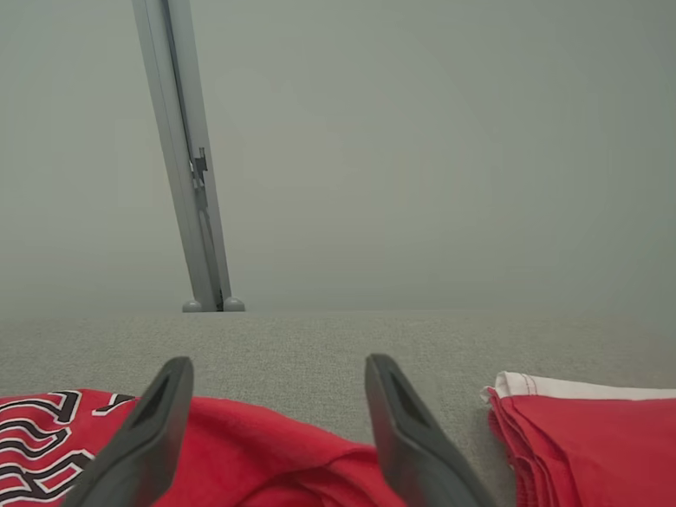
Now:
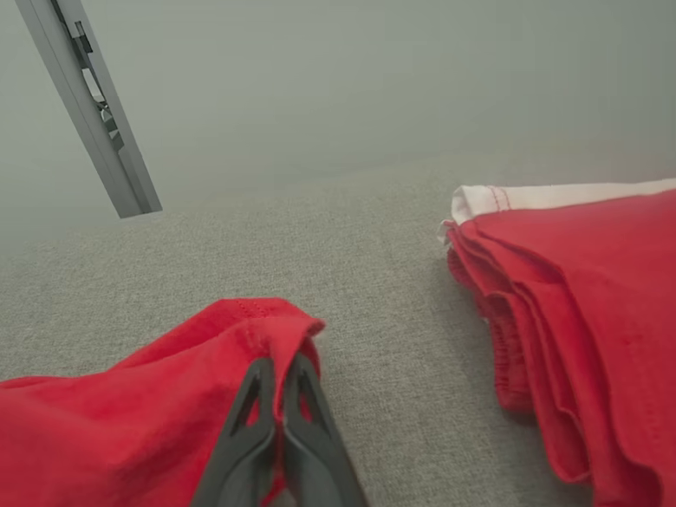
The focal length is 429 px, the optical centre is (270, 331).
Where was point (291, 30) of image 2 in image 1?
[369, 180]
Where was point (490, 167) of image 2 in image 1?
[523, 332]
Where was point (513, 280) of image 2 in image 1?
[536, 453]
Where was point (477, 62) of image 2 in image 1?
[519, 226]
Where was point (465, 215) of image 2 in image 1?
[505, 391]
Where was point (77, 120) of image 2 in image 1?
[180, 214]
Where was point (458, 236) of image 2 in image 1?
[499, 406]
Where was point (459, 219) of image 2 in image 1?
[500, 393]
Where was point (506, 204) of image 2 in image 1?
[534, 390]
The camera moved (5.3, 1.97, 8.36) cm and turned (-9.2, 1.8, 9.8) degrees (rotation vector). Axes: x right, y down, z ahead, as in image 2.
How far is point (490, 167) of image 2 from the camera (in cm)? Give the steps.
Same point in image 1: (523, 332)
Lens distortion: small
Without the rotation = (523, 332) rotated by (9.2, -1.8, -9.8) degrees = (501, 221)
Disparity in y = 221 - 167 = 54 px
Pixels from centre = 221 - 331 = -110 px
Depth = (focal length * move down - pixels from centre * move ahead) / disparity = (429 * 1.97 - (-110) * 8.36) / 54 = (845.13 - (-919.6)) / 54 = 1764.73 / 54 = 32.7 cm
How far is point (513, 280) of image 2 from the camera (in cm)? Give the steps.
Same point in image 1: (536, 453)
Lens distortion: small
Without the rotation = (536, 453) rotated by (9.2, -1.8, -9.8) degrees = (522, 337)
Disparity in y = 337 - 280 = 57 px
Pixels from centre = 337 - 331 = 6 px
Depth = (focal length * move down - pixels from centre * move ahead) / disparity = (429 * 1.97 - 6 * 8.36) / 57 = (845.13 - 50.16) / 57 = 794.97 / 57 = 13.9 cm
